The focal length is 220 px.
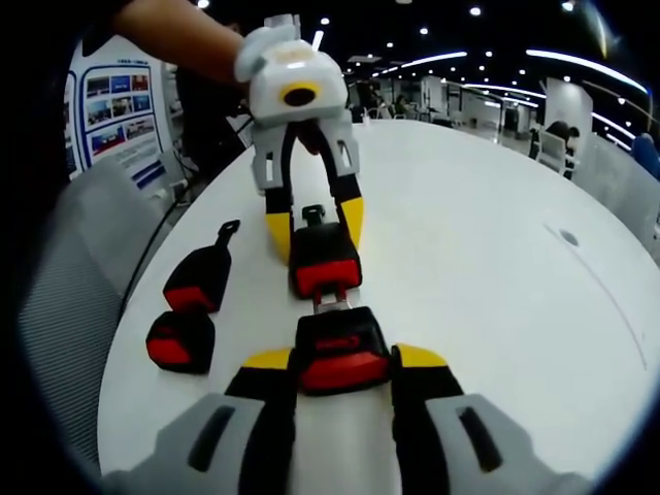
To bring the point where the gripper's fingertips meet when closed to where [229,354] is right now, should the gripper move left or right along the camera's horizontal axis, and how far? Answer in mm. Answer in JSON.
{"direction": "left", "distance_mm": 79}

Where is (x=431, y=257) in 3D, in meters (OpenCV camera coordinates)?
(0.086, 0.005, 0.187)

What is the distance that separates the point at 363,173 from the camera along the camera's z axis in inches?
14.77

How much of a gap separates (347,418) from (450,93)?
21.011 feet

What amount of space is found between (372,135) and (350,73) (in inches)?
226.24

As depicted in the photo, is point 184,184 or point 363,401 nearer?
point 363,401

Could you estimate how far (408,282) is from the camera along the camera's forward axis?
6.58 inches

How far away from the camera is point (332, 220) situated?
25.0 centimetres

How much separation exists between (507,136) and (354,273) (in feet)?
20.34

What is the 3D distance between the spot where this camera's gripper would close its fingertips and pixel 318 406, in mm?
39

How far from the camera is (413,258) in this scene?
18.9 cm

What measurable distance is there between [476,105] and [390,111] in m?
2.44

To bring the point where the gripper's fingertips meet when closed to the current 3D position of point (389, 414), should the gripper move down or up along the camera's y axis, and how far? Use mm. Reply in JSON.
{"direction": "down", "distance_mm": 26}

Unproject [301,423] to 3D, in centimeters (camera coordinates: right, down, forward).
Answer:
(-2.0, 9.3, 9.1)

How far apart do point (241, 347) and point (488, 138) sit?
6037 millimetres

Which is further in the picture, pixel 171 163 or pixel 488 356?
pixel 171 163

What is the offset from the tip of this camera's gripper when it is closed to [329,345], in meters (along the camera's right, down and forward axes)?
(-0.008, -0.015, -0.023)

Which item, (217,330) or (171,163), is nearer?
(217,330)

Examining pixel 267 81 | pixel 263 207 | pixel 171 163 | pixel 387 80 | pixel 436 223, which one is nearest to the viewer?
pixel 267 81

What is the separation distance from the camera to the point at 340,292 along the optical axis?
15.2 cm

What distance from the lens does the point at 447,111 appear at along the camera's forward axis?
4.16 metres

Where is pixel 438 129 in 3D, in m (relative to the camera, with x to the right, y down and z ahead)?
(0.548, -0.669, 0.955)

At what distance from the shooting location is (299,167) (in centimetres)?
44.3

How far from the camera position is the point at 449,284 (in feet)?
0.52

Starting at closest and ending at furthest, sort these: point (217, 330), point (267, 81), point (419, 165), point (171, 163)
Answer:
point (267, 81) < point (217, 330) < point (419, 165) < point (171, 163)

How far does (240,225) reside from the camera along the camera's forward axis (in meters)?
0.27

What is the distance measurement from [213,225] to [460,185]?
1.316 ft
